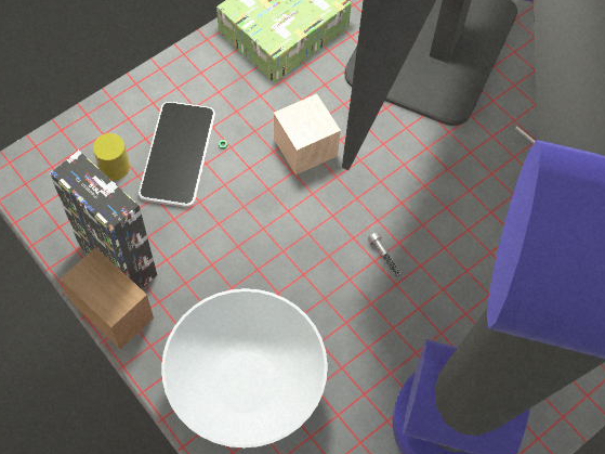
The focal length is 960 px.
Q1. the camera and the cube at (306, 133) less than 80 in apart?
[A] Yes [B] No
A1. A

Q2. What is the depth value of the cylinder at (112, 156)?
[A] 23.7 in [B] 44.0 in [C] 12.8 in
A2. B

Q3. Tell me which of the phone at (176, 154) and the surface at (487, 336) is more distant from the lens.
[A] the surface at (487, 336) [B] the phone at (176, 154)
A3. B

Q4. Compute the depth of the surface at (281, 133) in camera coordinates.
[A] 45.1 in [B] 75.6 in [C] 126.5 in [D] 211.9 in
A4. A

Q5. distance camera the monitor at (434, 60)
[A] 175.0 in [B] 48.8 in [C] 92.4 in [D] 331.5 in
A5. B

